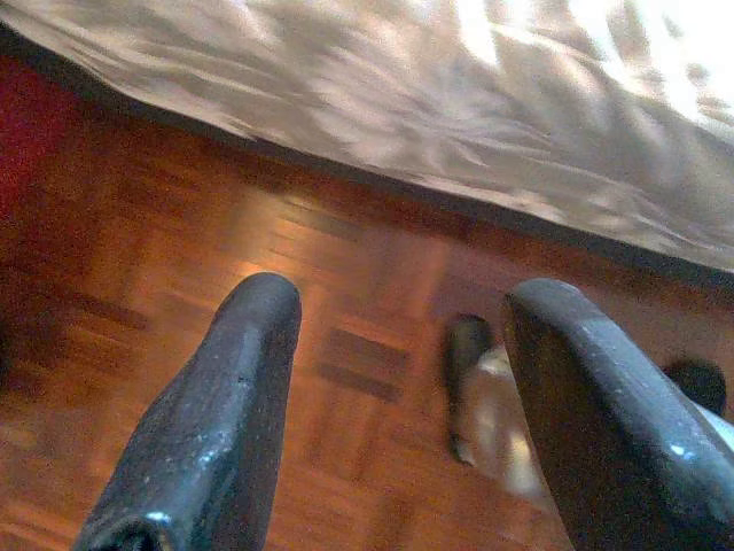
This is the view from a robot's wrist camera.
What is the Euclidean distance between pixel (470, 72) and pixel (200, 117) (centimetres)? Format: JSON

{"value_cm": 30.1}

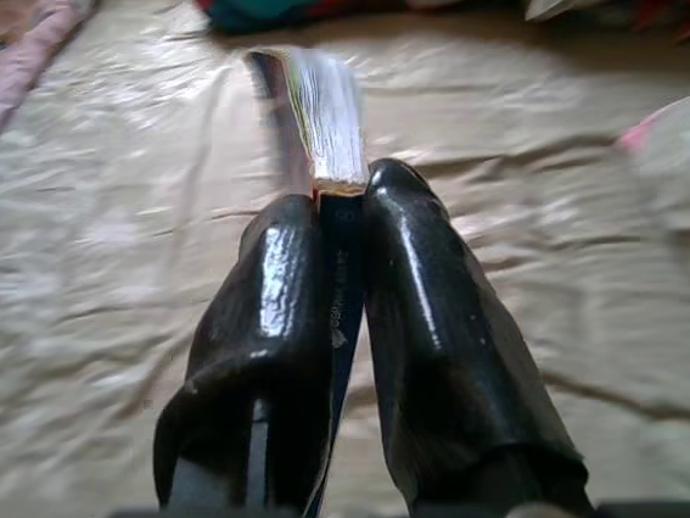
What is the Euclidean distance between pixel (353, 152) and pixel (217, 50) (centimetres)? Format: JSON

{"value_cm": 93.2}

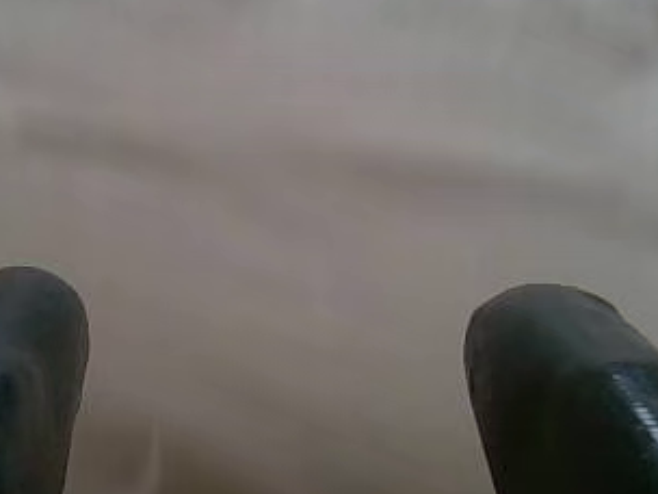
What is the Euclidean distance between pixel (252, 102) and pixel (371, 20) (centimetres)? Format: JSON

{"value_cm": 6.2}

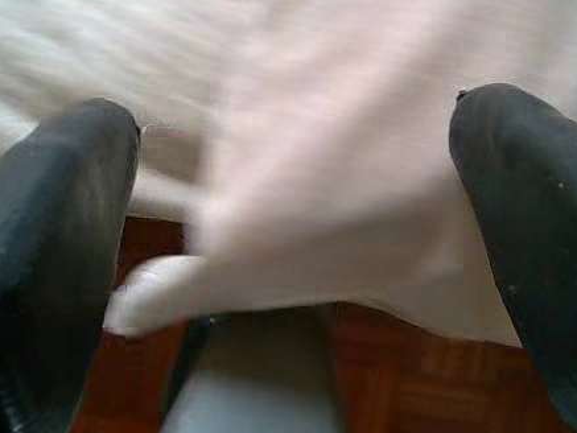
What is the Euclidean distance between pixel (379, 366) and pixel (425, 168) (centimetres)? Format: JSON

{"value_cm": 80.3}

